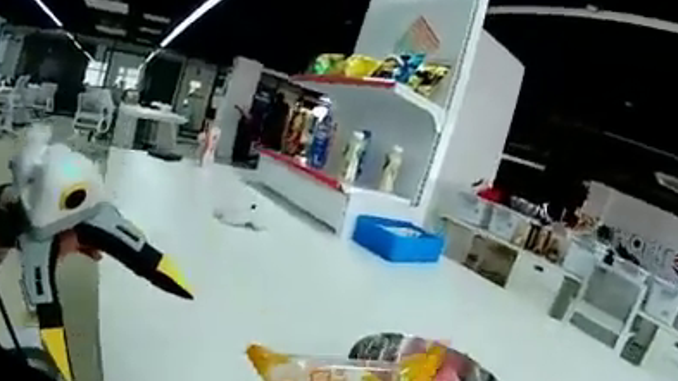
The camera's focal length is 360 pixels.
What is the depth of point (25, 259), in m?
0.217
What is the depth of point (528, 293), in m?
2.268
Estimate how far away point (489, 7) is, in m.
2.715
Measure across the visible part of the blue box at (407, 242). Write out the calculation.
Physical size ≈ 31.4 cm
Endpoints: (354, 233), (443, 249)
Size in pixels = √((443 - 354)² + (249 - 233)²) = 90 px
